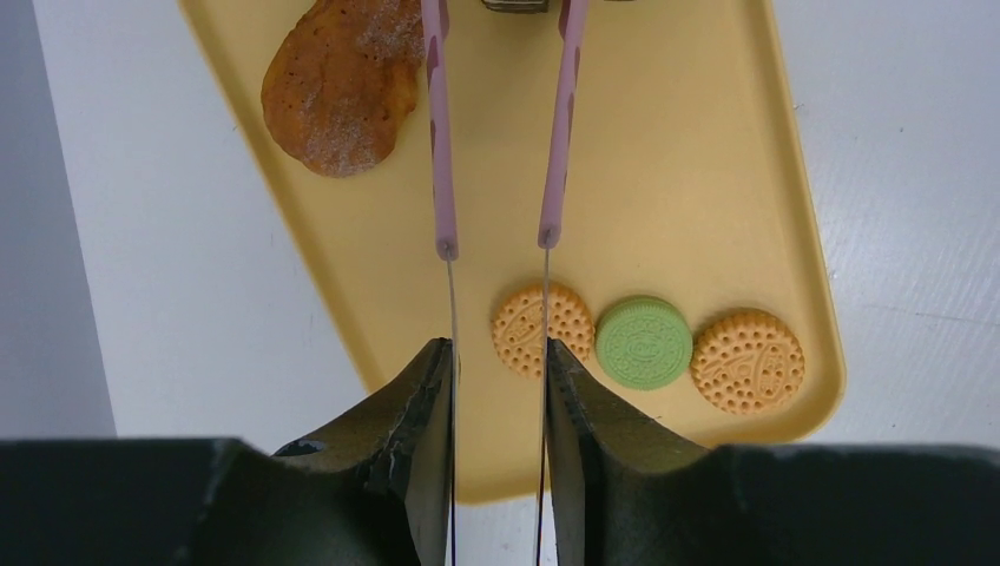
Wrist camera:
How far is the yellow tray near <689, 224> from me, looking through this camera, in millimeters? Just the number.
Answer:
226
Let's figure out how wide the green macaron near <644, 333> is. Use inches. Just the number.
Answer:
1.7
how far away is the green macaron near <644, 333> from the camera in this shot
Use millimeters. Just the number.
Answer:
238
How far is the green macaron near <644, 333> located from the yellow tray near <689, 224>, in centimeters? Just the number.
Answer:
5.3
